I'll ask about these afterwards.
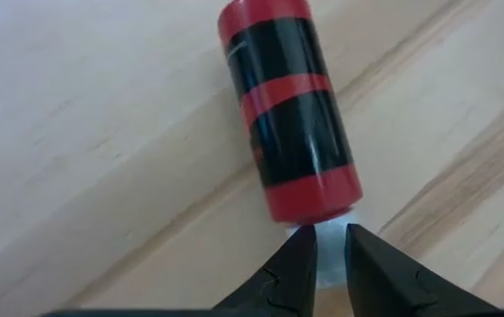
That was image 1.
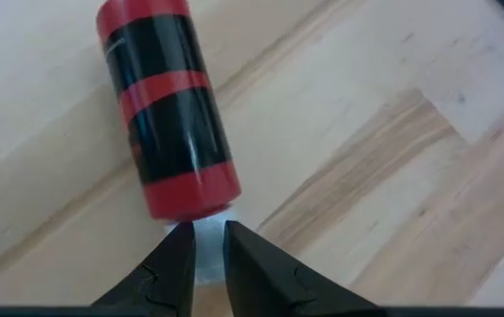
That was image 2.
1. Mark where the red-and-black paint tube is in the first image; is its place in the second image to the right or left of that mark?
left
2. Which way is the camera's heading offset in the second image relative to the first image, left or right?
right
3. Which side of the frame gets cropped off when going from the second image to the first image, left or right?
right
